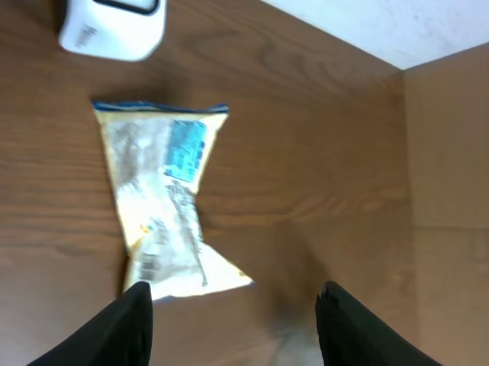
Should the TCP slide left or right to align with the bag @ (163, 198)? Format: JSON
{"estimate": "left"}
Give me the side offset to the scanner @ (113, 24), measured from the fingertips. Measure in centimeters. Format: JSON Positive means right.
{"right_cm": -10.5}
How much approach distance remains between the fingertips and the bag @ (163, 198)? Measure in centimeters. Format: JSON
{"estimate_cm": 21.0}
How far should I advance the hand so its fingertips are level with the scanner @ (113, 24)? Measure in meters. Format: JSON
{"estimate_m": 0.252}
